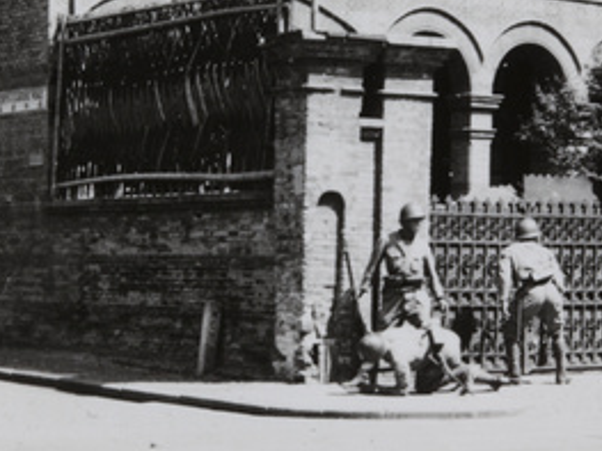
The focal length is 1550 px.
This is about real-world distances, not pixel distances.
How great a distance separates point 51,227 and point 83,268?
2.98ft

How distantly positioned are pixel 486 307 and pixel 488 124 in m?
8.01

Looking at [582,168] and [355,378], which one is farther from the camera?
[582,168]

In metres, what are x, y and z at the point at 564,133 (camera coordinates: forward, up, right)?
(23.29, 1.35, 3.91)

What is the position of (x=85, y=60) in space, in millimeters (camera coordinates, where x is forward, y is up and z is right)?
(17757, 1889, -2467)

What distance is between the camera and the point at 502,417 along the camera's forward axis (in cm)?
1310

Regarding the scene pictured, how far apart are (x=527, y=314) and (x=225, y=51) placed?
13.3 feet

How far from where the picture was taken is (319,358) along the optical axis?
14.5 metres

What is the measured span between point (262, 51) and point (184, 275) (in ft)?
8.01

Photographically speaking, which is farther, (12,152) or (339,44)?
(12,152)

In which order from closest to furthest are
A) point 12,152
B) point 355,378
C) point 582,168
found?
point 355,378 < point 12,152 < point 582,168

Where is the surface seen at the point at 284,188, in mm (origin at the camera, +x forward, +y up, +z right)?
(14676, 345, -153)

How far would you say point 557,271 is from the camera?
15.7 meters

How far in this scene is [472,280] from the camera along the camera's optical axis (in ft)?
52.3

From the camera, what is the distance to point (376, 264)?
1438cm

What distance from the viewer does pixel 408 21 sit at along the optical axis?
22.8 metres

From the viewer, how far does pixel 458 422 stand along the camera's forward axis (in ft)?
41.7

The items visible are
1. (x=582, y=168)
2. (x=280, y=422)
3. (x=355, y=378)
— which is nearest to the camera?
(x=280, y=422)

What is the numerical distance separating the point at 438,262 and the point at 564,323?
1847 millimetres

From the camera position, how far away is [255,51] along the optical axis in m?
15.5

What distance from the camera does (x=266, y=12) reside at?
15.5m

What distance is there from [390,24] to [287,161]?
8.22m

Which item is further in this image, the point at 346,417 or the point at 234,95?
the point at 234,95
